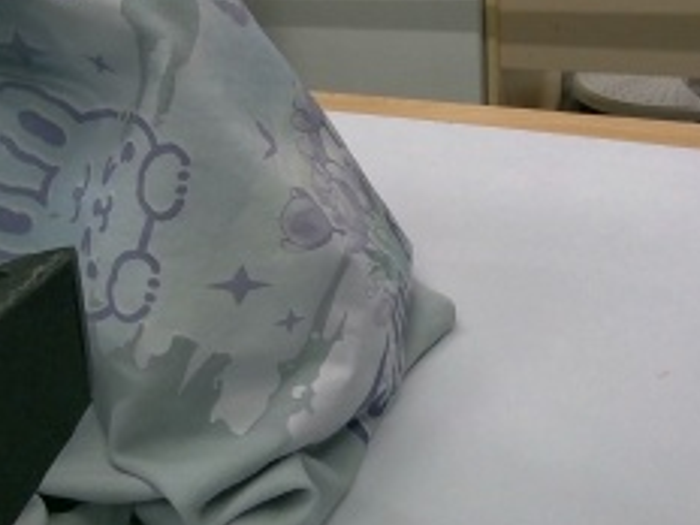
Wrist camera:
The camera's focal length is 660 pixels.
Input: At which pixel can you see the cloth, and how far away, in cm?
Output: [128, 257], 18.7 centimetres
